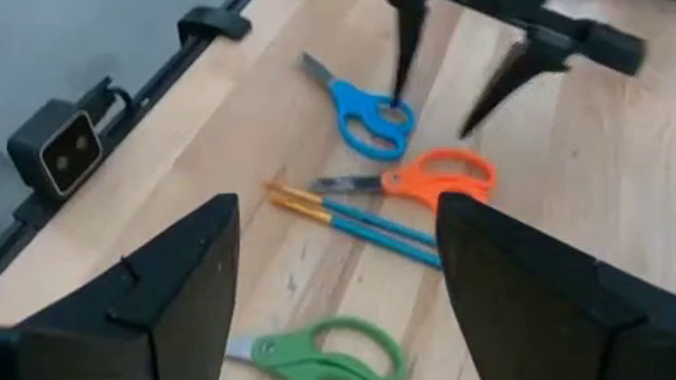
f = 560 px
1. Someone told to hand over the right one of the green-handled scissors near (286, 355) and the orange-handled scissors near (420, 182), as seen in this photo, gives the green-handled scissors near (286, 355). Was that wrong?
Yes.
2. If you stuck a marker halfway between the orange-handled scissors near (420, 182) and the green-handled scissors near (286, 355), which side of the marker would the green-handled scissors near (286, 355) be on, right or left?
Left.
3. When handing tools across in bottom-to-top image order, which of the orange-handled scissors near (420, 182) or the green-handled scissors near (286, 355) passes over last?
The orange-handled scissors.
